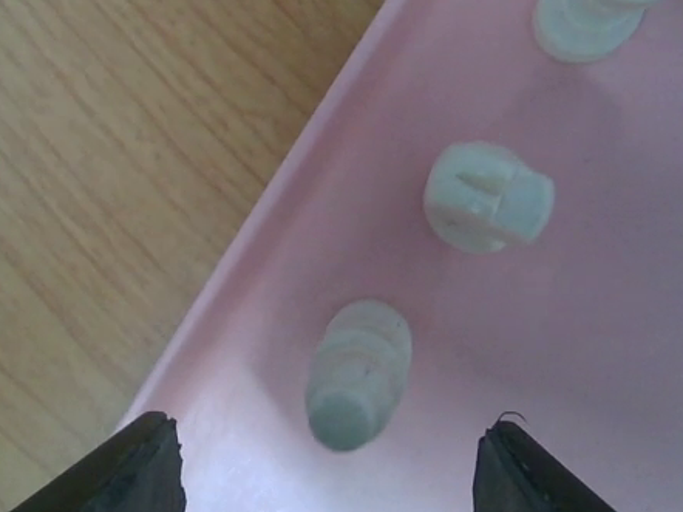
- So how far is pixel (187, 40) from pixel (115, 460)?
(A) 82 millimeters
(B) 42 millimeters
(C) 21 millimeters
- A
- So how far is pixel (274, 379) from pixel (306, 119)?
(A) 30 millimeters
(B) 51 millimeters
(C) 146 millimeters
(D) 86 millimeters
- B
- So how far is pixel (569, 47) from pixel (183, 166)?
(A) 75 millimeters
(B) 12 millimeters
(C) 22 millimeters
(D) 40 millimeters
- A
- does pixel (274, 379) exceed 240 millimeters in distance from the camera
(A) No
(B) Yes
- A
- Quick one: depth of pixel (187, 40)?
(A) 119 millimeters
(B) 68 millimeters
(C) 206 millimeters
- A
